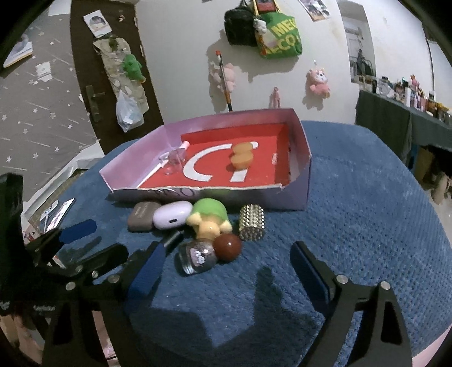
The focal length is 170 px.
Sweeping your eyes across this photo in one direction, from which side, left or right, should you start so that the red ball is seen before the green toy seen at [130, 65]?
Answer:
right
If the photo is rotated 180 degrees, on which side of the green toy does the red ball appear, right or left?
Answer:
left
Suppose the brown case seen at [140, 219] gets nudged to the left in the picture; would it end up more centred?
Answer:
no
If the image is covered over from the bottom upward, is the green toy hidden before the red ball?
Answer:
no
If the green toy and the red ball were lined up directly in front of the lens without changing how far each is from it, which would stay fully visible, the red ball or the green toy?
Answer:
the red ball
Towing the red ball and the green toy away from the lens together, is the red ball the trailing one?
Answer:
yes
